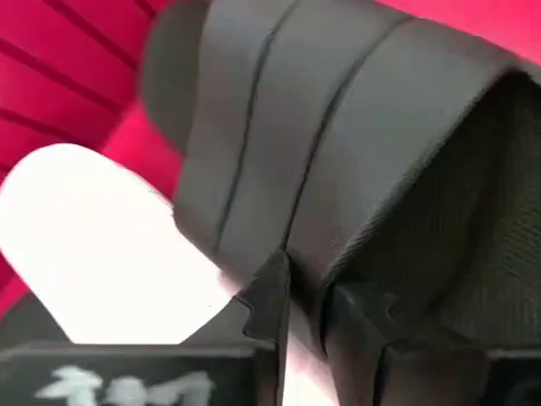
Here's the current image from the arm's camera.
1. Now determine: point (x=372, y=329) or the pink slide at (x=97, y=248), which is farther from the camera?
The pink slide at (x=97, y=248)
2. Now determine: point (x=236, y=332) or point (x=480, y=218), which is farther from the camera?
Point (x=480, y=218)
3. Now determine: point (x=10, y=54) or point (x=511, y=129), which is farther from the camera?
Point (x=10, y=54)
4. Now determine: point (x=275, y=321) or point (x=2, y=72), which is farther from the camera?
Point (x=2, y=72)
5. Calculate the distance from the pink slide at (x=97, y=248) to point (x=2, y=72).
10.3 centimetres
